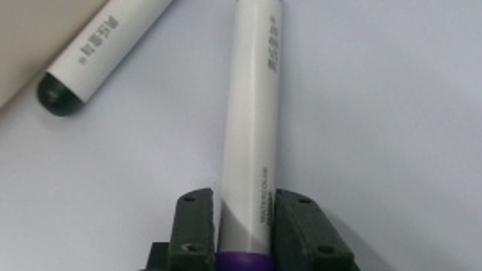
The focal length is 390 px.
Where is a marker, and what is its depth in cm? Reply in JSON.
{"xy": [85, 65], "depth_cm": 12.0}
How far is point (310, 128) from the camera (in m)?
0.12
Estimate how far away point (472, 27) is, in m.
0.12
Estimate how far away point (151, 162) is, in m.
0.12
